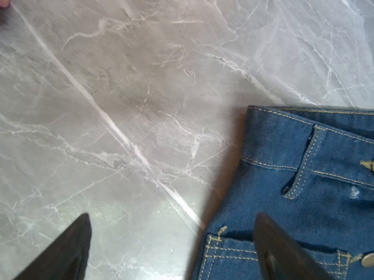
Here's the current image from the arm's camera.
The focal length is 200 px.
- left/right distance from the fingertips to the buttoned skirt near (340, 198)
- right by 147 mm
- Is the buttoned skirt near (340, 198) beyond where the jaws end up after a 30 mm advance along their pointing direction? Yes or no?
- yes
